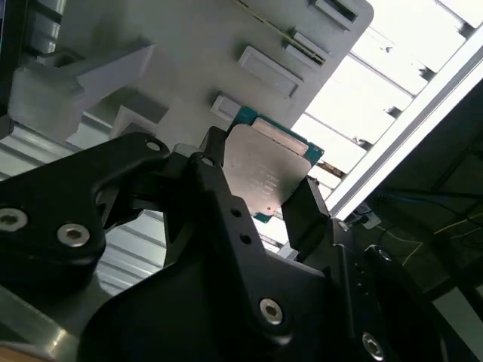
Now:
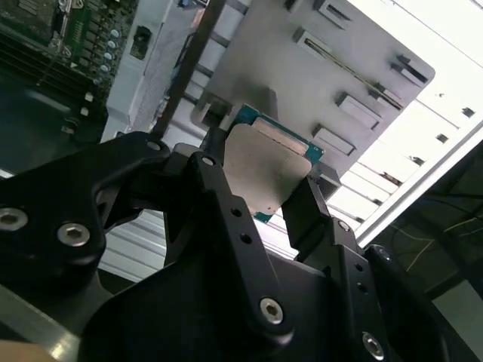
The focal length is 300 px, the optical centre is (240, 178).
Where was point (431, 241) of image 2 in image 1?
[420, 244]
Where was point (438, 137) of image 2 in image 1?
[389, 112]
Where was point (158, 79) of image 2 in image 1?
out of view
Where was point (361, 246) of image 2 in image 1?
hidden
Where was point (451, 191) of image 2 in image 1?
[441, 188]
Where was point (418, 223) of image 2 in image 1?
[406, 225]
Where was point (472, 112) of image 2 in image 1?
[433, 73]
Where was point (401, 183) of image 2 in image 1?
[345, 175]
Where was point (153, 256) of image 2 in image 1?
hidden
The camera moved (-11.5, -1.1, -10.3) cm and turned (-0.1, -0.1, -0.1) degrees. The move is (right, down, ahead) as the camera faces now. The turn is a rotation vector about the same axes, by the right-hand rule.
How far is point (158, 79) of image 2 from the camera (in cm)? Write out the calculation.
In image 1: out of view, so can't triangulate
Depth ≈ 25.4 cm
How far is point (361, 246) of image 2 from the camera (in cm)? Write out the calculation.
In image 1: hidden, so can't triangulate
Depth ≈ 48.6 cm
